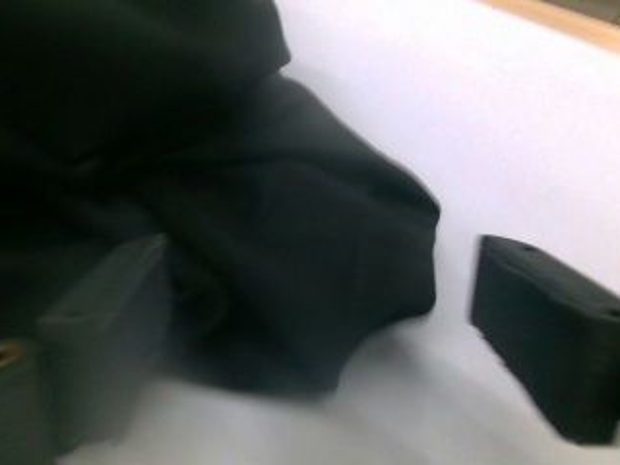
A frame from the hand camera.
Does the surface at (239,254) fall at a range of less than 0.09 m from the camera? no
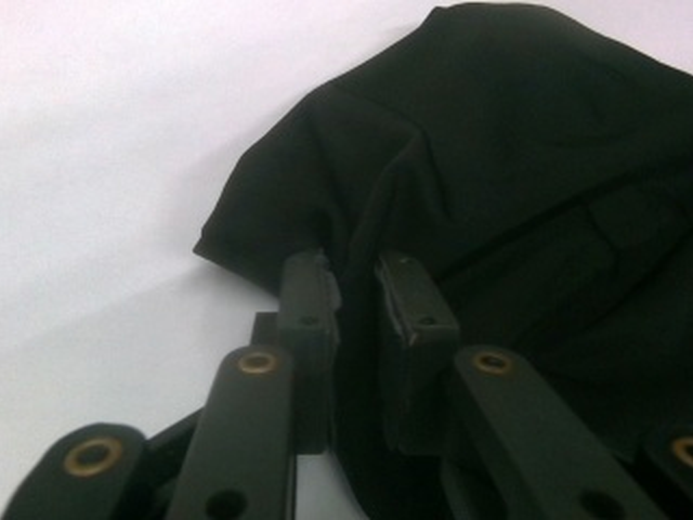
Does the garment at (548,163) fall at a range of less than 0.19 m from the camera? yes
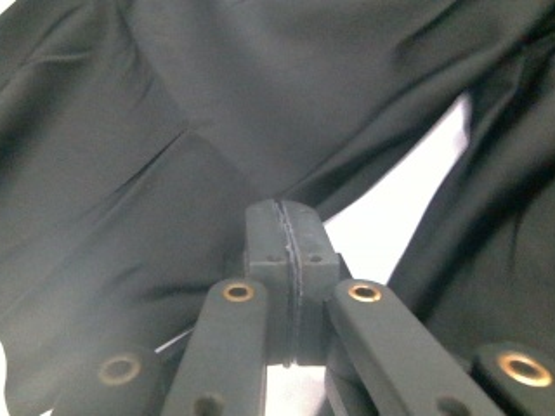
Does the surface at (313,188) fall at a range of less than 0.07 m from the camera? no
